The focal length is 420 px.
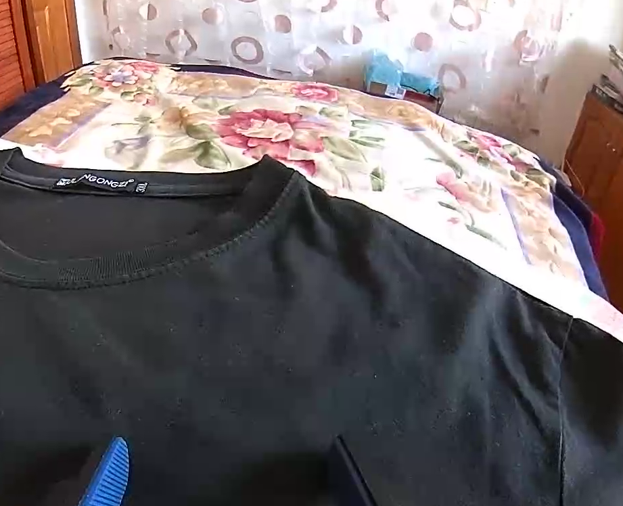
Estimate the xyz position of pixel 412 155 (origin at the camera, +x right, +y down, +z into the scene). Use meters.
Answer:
(0.211, -0.203, 0.840)

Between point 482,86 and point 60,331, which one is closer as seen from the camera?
point 60,331

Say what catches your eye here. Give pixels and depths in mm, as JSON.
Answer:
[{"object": "T-shirt", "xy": [231, 339], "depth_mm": 137}, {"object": "bed", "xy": [298, 128], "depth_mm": 858}]

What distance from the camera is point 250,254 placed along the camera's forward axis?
6.61 inches

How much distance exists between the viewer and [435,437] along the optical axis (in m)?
0.123

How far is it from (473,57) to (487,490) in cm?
178.9

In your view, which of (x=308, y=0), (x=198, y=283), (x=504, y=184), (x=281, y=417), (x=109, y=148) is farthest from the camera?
(x=308, y=0)

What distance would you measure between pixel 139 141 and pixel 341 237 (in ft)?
2.157

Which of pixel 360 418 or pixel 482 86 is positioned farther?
pixel 482 86

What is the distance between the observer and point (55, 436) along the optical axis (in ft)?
0.324

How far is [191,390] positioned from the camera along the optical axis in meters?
0.120

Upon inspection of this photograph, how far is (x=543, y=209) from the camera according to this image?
2.604ft

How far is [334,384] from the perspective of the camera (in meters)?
0.131

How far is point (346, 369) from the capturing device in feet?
0.448

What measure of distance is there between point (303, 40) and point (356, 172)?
115.1 cm

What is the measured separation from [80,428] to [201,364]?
4.4 centimetres

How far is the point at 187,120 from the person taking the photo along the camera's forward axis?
0.827 m

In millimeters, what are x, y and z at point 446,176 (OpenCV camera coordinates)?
(269, -158, 801)
